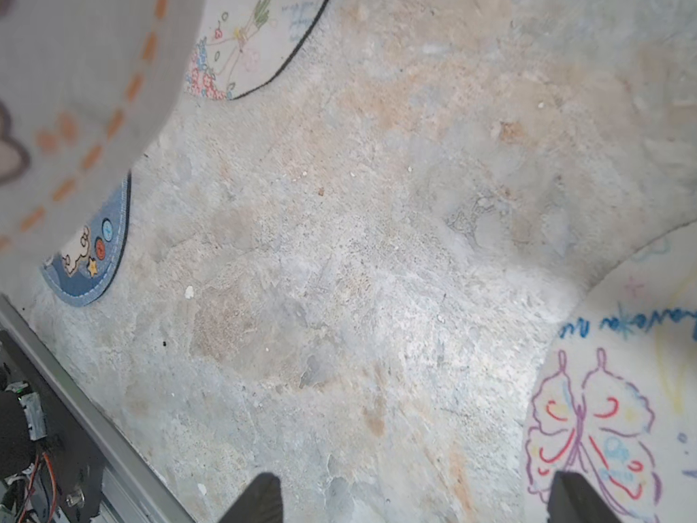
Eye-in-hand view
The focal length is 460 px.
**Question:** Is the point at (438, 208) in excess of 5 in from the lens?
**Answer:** yes

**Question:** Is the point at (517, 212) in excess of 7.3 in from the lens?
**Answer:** no

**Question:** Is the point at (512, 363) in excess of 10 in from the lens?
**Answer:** no

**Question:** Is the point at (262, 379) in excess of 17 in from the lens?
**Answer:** no

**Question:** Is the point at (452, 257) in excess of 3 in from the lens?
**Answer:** yes

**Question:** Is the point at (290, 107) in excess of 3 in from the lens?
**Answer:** yes

